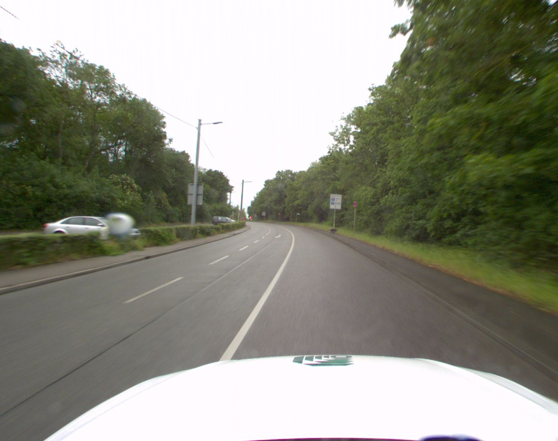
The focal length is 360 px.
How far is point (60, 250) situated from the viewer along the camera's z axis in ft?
42.5

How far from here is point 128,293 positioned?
8.12 metres

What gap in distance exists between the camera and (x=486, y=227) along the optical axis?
12.3 m

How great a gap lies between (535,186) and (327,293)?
7.86 meters

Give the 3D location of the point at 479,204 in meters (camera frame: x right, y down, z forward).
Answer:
(7.38, -0.57, 12.44)

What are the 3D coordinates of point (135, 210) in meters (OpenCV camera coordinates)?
(-17.89, -1.26, 48.45)

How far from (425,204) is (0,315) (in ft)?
55.8

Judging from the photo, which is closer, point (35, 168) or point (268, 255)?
point (268, 255)

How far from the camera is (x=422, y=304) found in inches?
245

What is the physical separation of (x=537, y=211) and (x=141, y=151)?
168 ft

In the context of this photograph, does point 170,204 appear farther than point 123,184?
Yes

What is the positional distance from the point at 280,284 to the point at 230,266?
3805mm

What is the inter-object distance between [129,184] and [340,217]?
28992 millimetres

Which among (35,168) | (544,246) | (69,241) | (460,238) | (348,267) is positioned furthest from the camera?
(35,168)

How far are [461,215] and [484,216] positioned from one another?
2.66 meters

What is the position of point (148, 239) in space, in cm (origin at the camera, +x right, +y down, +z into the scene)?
(-663, 96, 1969)

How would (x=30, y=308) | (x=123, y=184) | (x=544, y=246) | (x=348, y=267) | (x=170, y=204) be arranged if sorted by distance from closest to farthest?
1. (x=30, y=308)
2. (x=544, y=246)
3. (x=348, y=267)
4. (x=123, y=184)
5. (x=170, y=204)

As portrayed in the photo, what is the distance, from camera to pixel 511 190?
10.9 m

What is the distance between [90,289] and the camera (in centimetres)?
871

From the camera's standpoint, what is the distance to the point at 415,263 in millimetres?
11271

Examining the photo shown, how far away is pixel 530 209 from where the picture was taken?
9147 millimetres

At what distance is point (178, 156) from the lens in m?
73.5

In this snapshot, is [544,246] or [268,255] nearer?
[544,246]
